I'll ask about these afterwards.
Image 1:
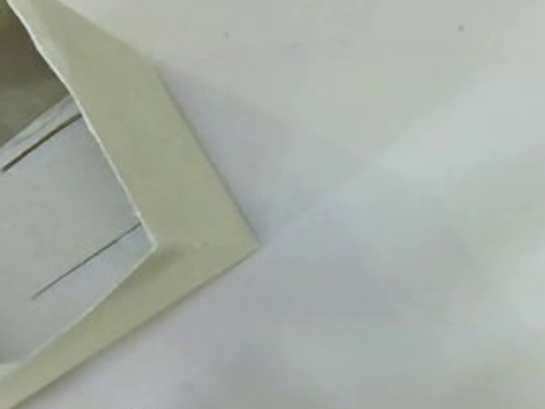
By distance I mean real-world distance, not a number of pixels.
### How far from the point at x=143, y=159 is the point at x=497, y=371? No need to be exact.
I get 13 centimeters.

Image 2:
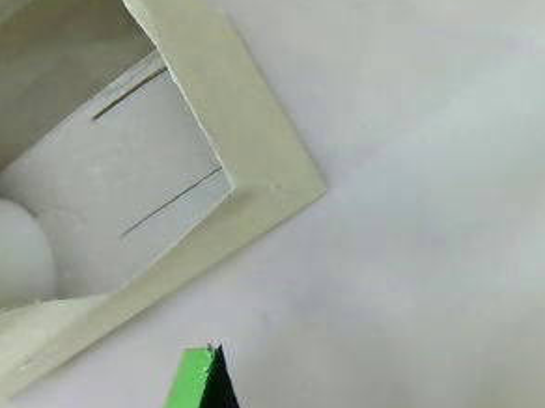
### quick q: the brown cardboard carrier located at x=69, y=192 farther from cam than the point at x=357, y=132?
yes

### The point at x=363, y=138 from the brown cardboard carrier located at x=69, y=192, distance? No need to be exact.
Looks like 12 centimeters.

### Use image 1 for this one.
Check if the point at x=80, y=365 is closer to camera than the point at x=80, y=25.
no

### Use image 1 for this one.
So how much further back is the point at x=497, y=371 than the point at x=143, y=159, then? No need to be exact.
By about 4 centimeters.

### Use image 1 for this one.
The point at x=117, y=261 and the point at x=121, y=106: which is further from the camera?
The point at x=117, y=261, by depth.

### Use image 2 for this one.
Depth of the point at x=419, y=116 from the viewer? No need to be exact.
Estimated at 23 centimeters.

